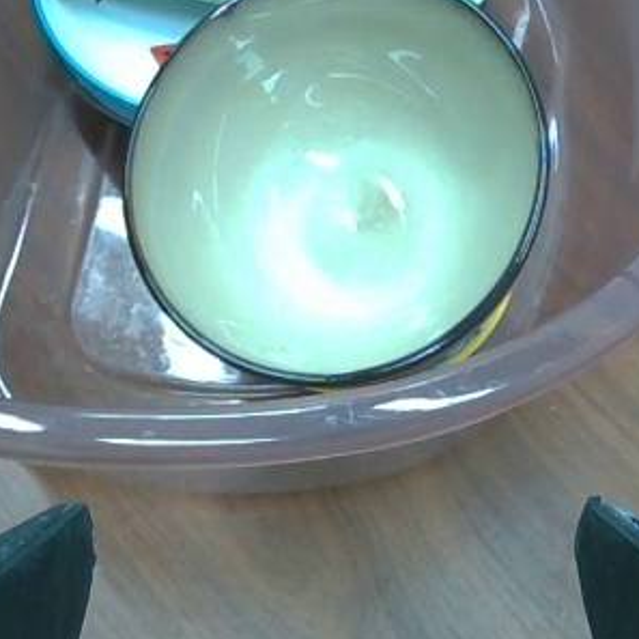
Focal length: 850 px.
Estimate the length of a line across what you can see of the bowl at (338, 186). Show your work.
Physical size ≈ 12.9 cm
Edge pixels: (135, 127), (537, 220)
Size in the image = sqrt((537 - 135)^2 + (220 - 127)^2) = 413 px
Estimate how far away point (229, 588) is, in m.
0.34
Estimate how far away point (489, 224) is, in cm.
25.5
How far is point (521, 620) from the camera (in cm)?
33.8
